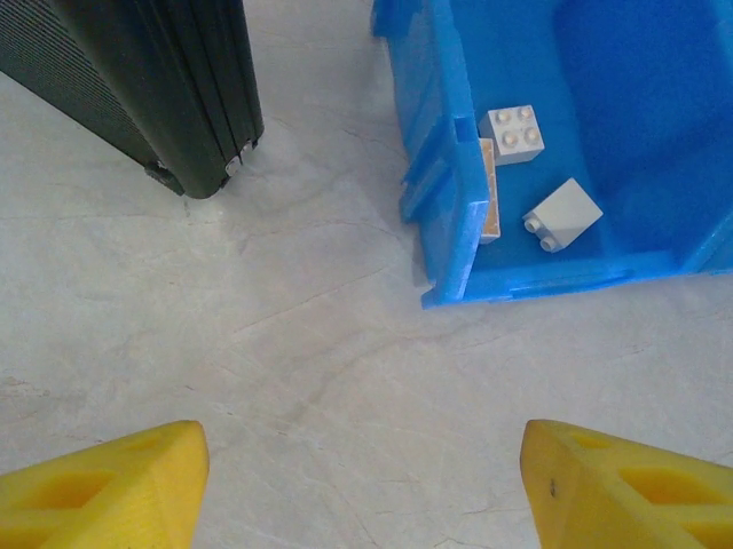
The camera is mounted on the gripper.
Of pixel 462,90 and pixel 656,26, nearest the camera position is pixel 462,90.
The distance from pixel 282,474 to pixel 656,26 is 33 centimetres.
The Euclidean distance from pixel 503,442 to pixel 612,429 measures 7 centimetres.
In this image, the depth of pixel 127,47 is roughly 14 centimetres.
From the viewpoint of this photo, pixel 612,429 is 29 centimetres away.
